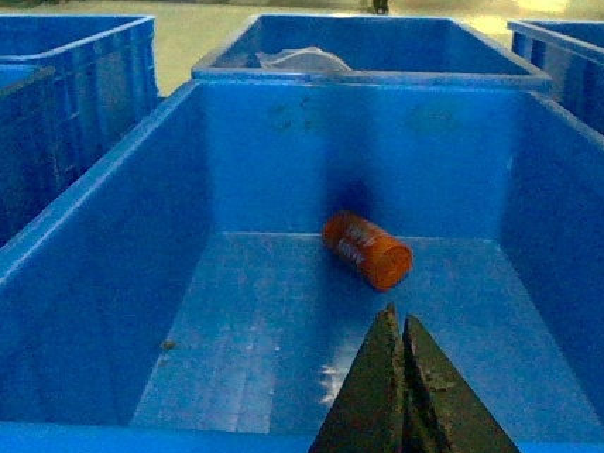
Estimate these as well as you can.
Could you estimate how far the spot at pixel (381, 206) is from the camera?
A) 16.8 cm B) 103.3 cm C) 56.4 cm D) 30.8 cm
C) 56.4 cm
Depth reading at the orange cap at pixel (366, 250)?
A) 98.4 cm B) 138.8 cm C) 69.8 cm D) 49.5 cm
D) 49.5 cm
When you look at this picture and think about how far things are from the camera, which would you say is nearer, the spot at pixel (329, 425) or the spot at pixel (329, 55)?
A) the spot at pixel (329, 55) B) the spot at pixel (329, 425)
B) the spot at pixel (329, 425)
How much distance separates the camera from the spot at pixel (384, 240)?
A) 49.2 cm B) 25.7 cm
A) 49.2 cm
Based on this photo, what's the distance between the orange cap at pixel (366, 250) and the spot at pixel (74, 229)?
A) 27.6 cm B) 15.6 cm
A) 27.6 cm
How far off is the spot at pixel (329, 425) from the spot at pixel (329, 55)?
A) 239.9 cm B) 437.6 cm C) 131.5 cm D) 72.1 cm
D) 72.1 cm
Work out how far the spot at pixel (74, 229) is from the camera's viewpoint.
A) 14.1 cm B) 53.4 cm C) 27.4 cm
C) 27.4 cm
